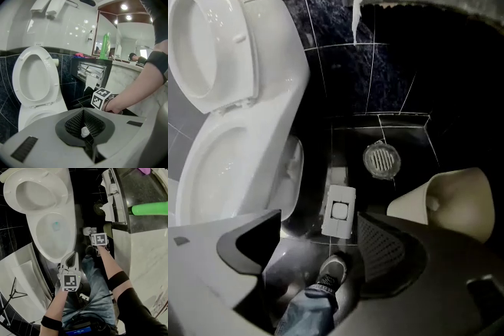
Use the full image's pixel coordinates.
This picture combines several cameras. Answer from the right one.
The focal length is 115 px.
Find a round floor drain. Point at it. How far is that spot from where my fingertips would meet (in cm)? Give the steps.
Where the fingertips would meet: pixel (312, 207), depth ≈ 10.7 cm
Round floor drain: pixel (382, 159), depth ≈ 56.1 cm
Ahead = object depth − fingertip depth = 56.1 − 10.7 = 45.4 cm
Right of the fingertips ≈ 33.2 cm
Down from the fingertips ≈ -2.4 cm
Straight-line distance = √(ahead² + right² + down²) = √(45.4² + 33.2² + (-2.4)²) = 56.3 cm
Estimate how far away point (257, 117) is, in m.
0.272
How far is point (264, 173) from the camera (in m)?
0.212
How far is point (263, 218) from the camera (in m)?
0.086
